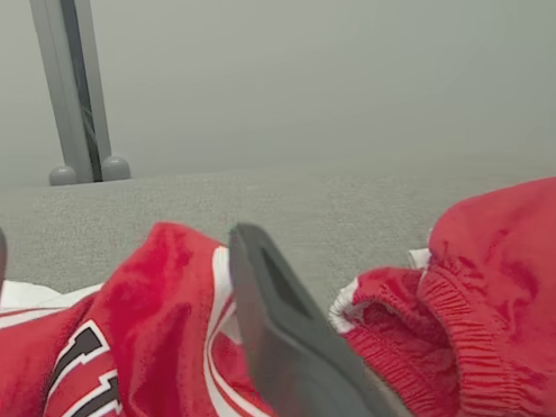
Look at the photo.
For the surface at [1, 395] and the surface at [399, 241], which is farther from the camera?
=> surface at [399, 241]
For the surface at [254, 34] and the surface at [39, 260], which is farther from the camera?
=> surface at [254, 34]
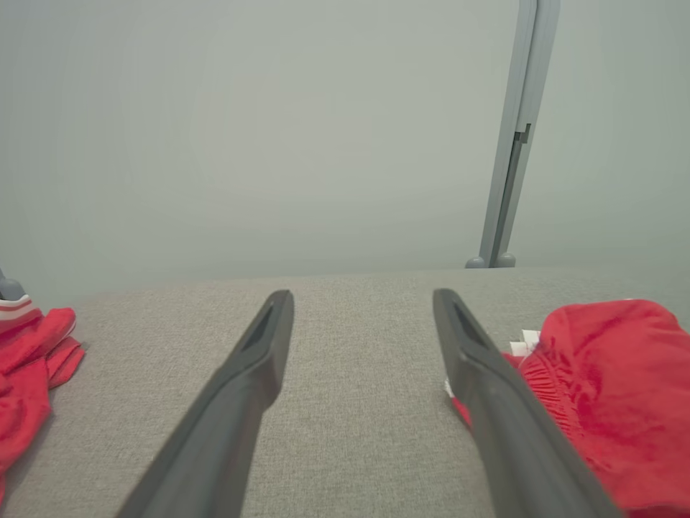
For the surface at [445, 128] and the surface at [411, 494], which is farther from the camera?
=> surface at [445, 128]
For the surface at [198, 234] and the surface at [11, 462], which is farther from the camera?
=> surface at [198, 234]
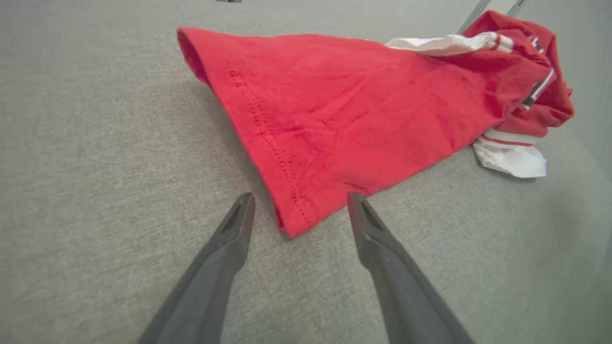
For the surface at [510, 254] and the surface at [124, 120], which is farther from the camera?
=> surface at [510, 254]
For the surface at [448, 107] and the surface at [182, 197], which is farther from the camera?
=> surface at [448, 107]
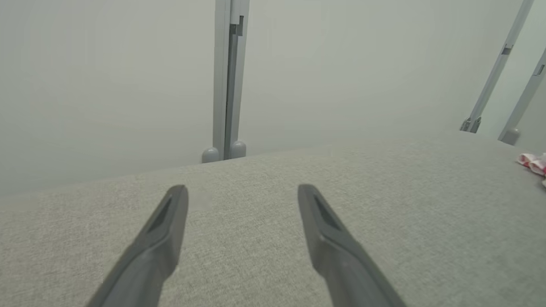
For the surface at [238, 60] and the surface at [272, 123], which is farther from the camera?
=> surface at [272, 123]
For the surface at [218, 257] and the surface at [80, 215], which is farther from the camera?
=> surface at [80, 215]
